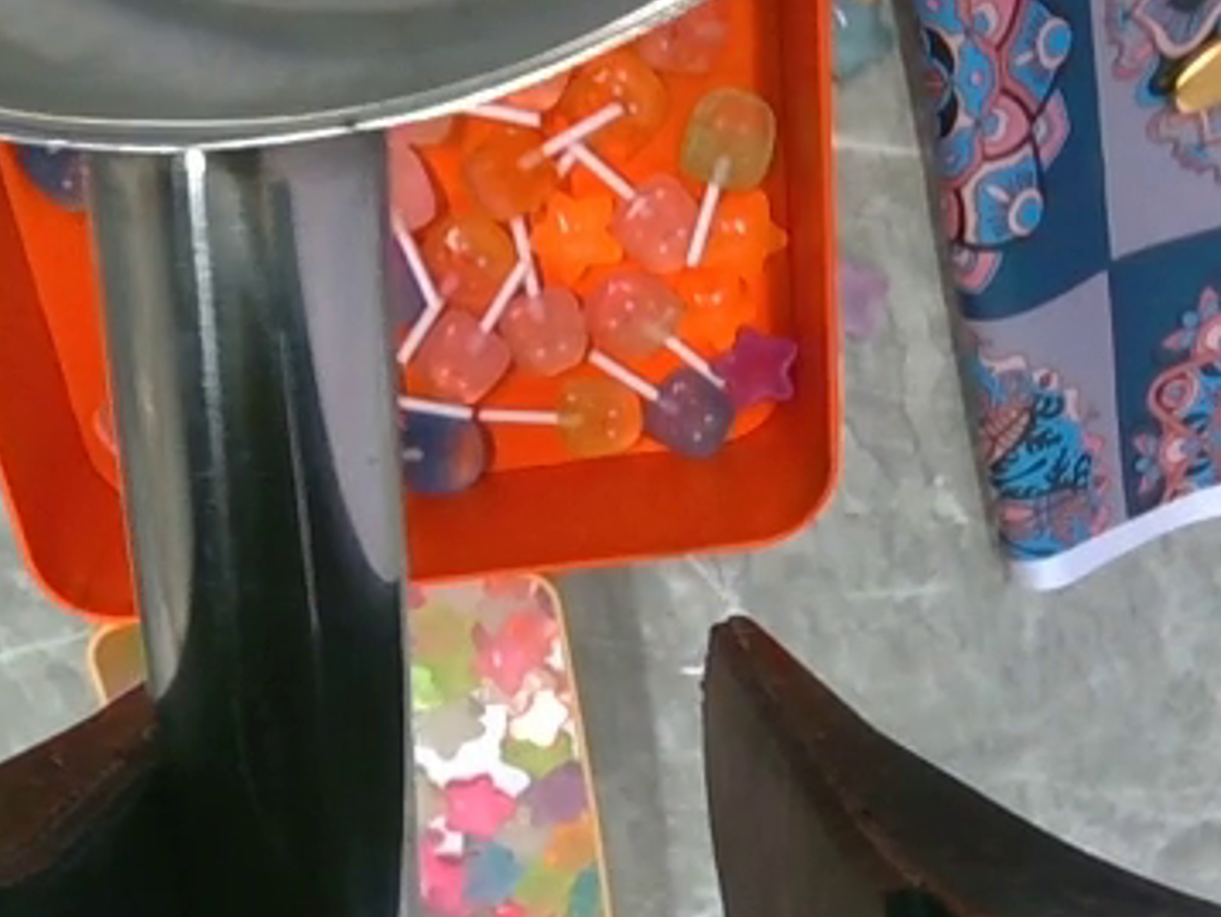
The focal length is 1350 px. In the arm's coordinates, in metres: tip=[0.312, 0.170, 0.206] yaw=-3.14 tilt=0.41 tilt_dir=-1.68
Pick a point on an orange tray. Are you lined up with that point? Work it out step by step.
Orange tray: at (5, 419)
Spot straight below the gripper: (490, 203)
Error right in the image ≈ -0.107 m
Error up in the image ≈ -0.036 m
Image right, in the arm's axes = (cos(yaw), sin(yaw)) = (cos(-3.14), sin(-3.14)) = (-1.000, -0.002)
Image up, in the arm's axes = (-sin(yaw), cos(yaw)) = (0.002, -1.000)
Move = error right × image right + error up × image up = -0.107 × (-1.000, -0.002) + (-0.036) × (0.002, -1.000) = (0.107, 0.036) m
Target = tip + move = (0.312, 0.170) + (0.107, 0.036) = (0.419, 0.206) m
Distance to move = √(0.107² + 0.036²) = 0.113 m
Lined up (within 0.02 m)? 0.113 ≥ 0.02, so no
